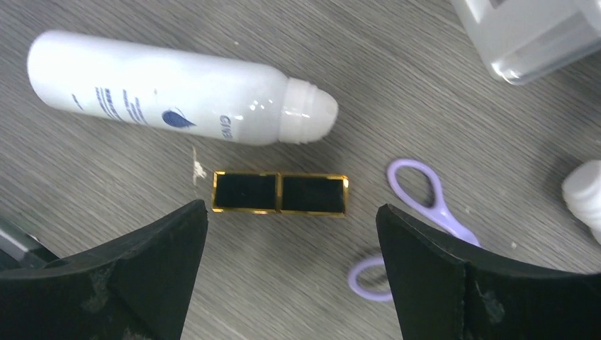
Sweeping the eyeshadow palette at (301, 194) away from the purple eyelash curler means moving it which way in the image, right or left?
Left.
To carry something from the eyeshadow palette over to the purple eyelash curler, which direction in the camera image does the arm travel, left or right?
Right.
